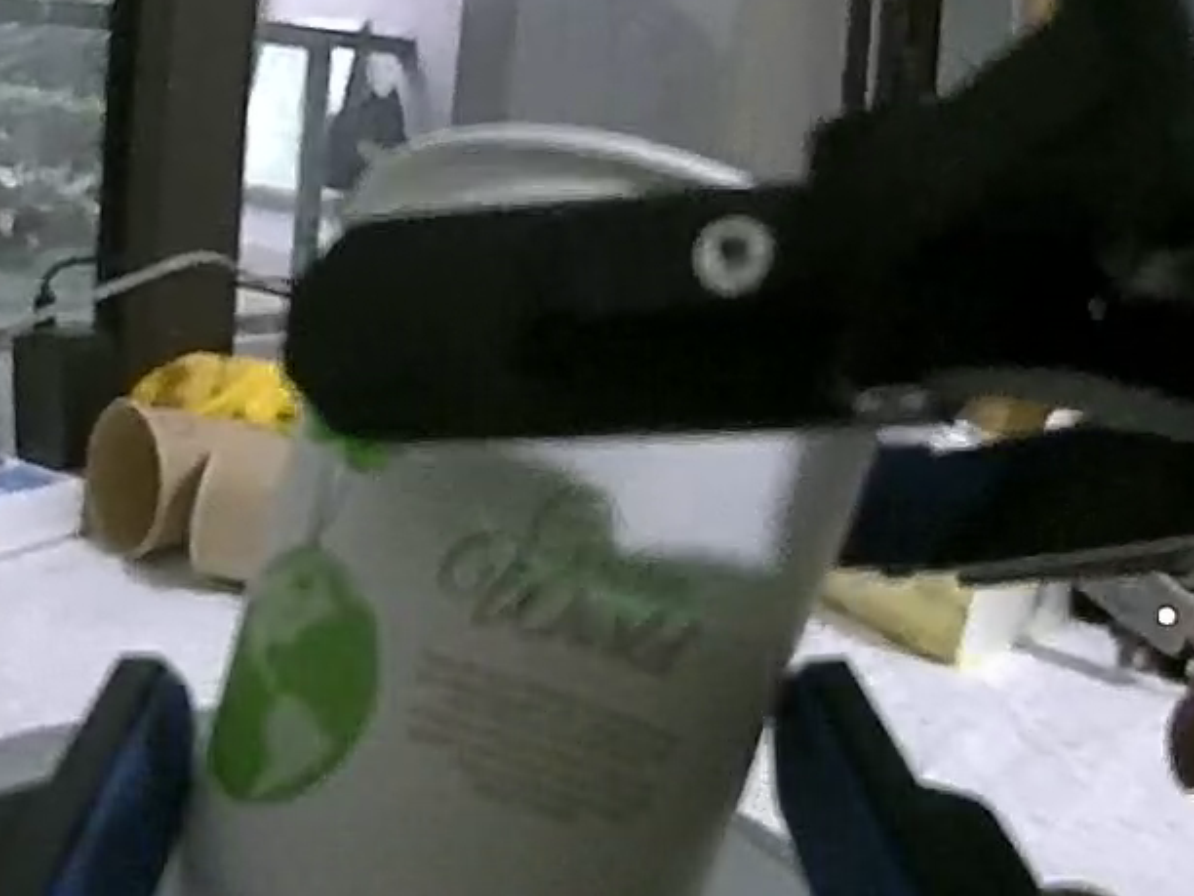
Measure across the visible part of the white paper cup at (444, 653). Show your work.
Real size ≈ 5.0 cm
Edge pixels: (249, 588), (753, 756)
Apparent size = sqrt((753 - 249)^2 + (756 - 588)^2) = 531 px
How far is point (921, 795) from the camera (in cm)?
9.0
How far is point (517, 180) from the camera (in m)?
0.115
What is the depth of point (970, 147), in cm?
6.1
